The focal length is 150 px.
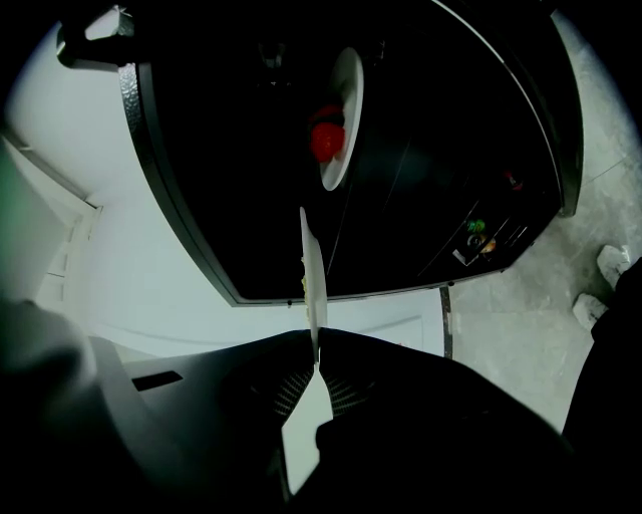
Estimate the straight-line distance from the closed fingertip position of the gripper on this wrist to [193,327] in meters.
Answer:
0.77

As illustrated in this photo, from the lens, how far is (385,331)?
66.1 centimetres

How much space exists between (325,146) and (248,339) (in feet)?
2.34

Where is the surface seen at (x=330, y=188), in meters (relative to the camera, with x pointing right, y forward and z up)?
(0.011, 0.155, 0.072)

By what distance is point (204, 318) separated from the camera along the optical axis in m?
0.55

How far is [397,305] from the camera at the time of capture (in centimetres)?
70.4

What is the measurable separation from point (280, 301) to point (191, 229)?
0.17m

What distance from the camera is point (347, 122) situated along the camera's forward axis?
4.36 inches

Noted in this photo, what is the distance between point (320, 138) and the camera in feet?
0.40

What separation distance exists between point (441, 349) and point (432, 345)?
0.326ft

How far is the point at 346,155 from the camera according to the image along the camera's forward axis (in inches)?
4.39

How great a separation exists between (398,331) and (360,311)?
9.66 inches

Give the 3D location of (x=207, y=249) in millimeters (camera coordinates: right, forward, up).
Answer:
(-124, 144, 6)

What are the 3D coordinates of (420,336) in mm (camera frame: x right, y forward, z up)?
(548, 683, -448)

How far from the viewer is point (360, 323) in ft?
2.14

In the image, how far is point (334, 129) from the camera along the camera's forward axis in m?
0.12

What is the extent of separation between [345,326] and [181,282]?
802 mm

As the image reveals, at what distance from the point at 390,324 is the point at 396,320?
41 mm

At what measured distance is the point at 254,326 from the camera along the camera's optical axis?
58.2 cm
